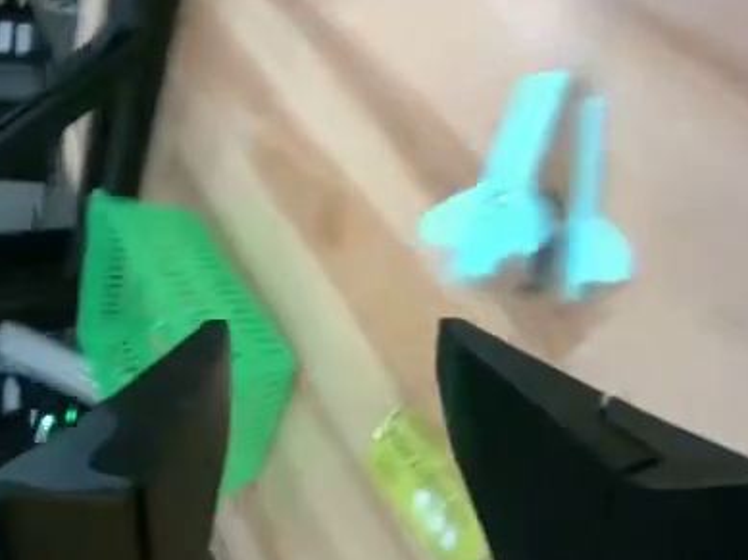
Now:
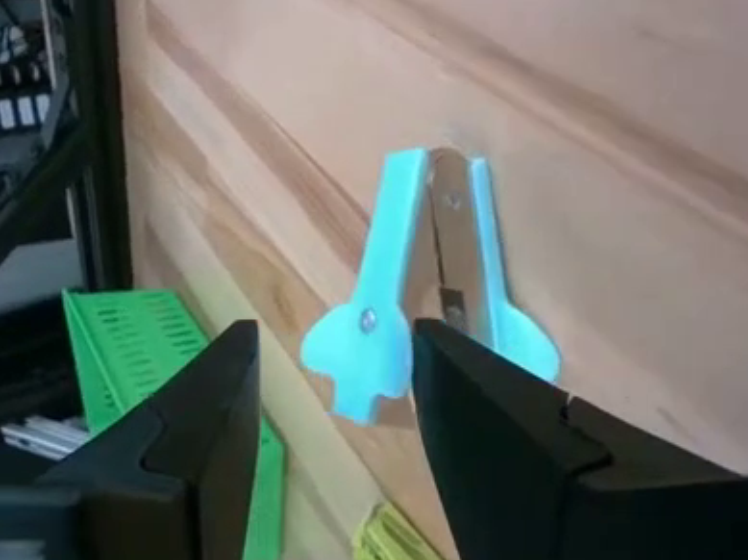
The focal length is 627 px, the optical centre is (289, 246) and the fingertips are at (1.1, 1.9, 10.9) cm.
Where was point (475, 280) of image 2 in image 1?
[570, 196]
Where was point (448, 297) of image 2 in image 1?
[555, 199]
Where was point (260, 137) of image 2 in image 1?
[351, 67]
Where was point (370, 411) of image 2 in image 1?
[494, 269]
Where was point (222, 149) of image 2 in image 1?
[298, 76]
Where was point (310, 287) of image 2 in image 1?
[374, 207]
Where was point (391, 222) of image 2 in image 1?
[525, 127]
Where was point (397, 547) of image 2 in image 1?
[421, 440]
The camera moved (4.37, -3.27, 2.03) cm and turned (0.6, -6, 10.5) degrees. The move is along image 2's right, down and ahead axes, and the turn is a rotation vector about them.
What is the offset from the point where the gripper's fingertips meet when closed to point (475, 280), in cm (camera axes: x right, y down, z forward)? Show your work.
Same point in image 1: (570, 196)
Lens distortion: small
Corrected for the turn = (570, 196) rotated by (-0.6, 6, -10.5) degrees = (638, 141)
Shift in x = 638 − 475 = 163 px
Pixels from centre = 638 − 289 = 349 px
Depth = (focal length × move right − pixels from centre × move ahead) / shift = (627 × 4.37 − 349 × 2.03) / 163 = (2739.99 − 708.47) / 163 = 2031.52 / 163 = 12.5 cm
Right of the camera = (x − centre x) × depth / focal length = (475 − 289) × 12.5 / 627 = 3.7 cm
Down from the camera = (y − centre y) × depth / focal length = (280 − 246) × 12.5 / 627 = 0.7 cm
Offset = (right, down, depth) − fingertips = (3.7, 0.7, 12.5) − (1.1, 1.9, 10.9) = (2.6, -1.2, 1.6) cm
Is that point where the fingertips would close? no
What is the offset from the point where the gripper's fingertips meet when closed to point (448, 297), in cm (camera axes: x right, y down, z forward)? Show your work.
Same point in image 1: (555, 199)
Lens distortion: small
Corrected for the turn = (555, 199) rotated by (-0.6, 6, -10.5) degrees = (622, 147)
Shift in x = 622 − 448 = 174 px
Pixels from centre = 622 − 289 = 333 px
Depth = (focal length × move right − pixels from centre × move ahead) / shift = (627 × 4.37 − 333 × 2.03) / 174 = (2739.99 − 675.99) / 174 = 2064 / 174 = 11.9 cm
Right of the camera = (x − centre x) × depth / focal length = (448 − 289) × 11.9 / 627 = 3.0 cm
Down from the camera = (y − centre y) × depth / focal length = (297 − 246) × 11.9 / 627 = 1.0 cm
Offset = (right, down, depth) − fingertips = (3.0, 1.0, 11.9) − (1.1, 1.9, 10.9) = (1.9, -0.9, 1.0) cm
Is that point where the fingertips would close? maybe
